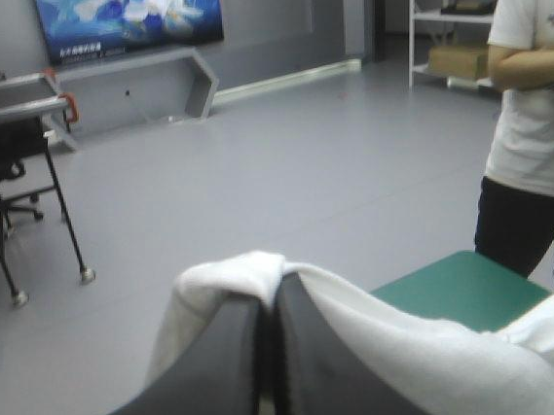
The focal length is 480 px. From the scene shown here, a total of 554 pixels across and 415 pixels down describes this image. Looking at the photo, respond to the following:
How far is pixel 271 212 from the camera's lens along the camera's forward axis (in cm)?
330.8

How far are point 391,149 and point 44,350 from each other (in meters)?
2.86

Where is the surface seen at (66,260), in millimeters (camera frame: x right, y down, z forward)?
(-1410, 358, 3248)

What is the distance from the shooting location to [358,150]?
4052 mm

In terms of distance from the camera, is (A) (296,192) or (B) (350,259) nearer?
(B) (350,259)

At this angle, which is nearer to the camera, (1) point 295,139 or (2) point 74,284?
(2) point 74,284

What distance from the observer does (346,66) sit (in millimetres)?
6494

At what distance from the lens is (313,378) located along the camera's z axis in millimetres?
74

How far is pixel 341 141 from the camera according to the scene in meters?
4.30

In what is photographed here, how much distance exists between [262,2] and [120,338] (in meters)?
4.59

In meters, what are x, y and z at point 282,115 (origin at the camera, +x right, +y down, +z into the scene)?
(0.065, -1.021, 5.248)

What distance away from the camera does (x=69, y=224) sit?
3.13m

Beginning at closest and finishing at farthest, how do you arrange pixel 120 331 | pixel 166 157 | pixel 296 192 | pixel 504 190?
pixel 504 190
pixel 120 331
pixel 296 192
pixel 166 157

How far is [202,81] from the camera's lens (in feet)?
18.75

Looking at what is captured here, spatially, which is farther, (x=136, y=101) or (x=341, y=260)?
(x=136, y=101)

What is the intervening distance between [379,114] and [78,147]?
3.27 meters

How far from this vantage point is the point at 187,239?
318.5cm

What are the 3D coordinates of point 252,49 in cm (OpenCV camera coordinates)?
(-30.3, -198.6, 590.6)

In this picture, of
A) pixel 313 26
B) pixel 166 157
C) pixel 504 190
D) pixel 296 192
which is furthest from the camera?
pixel 313 26

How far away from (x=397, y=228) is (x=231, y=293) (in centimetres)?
285.3

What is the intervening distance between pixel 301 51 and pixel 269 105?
3.476 ft

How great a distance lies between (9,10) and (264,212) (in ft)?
11.64

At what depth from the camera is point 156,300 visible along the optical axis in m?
2.69
